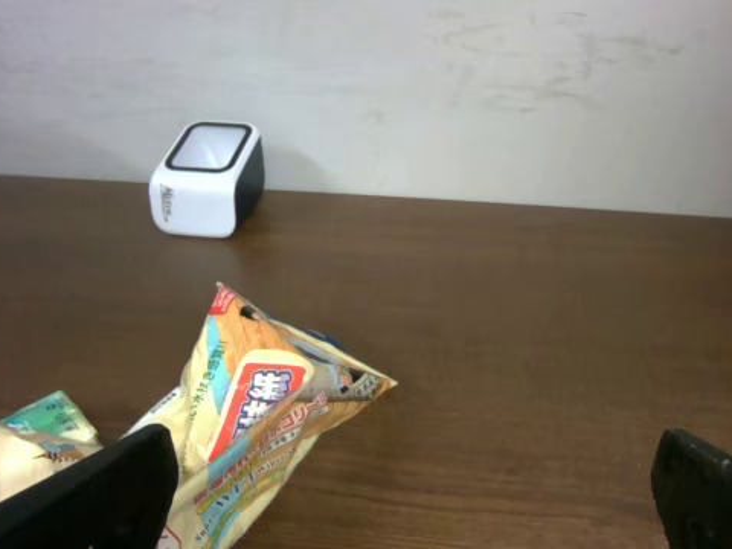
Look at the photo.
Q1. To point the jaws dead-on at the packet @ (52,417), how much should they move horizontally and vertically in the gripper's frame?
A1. Shift 7.8 inches left and 4.4 inches down.

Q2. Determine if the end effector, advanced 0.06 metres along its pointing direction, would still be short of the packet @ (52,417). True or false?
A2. true

